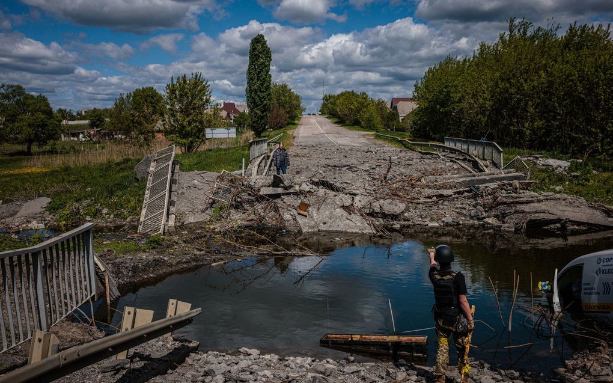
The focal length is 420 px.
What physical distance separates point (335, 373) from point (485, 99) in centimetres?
3024

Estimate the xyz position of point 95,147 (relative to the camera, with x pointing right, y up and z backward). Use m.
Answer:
(-21.72, 4.51, -43.62)

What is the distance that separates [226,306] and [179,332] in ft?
4.65

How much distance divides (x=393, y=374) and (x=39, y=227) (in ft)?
51.5

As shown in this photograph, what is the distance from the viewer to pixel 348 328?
316 inches

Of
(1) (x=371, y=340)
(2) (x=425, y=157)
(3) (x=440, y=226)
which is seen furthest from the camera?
(2) (x=425, y=157)

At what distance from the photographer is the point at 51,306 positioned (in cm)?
625

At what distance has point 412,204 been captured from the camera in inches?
698

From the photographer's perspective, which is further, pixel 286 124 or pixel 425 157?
pixel 286 124

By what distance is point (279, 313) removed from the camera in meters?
8.81

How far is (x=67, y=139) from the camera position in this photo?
74.9 m

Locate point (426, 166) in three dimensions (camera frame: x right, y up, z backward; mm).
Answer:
(6460, 1321, -22750)

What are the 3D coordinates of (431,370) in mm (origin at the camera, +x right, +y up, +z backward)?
(1829, -2615, -6195)

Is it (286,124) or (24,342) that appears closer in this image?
(24,342)

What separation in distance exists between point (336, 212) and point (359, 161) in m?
9.64

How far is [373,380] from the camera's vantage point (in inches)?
226

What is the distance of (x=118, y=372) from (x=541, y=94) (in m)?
28.2

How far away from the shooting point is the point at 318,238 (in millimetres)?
15102

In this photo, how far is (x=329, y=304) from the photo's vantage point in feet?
30.3

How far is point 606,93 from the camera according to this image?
22.5 meters

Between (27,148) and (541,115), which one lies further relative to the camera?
(27,148)

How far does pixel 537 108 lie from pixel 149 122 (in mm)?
27907

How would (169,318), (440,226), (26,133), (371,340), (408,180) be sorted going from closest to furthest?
(169,318) → (371,340) → (440,226) → (408,180) → (26,133)
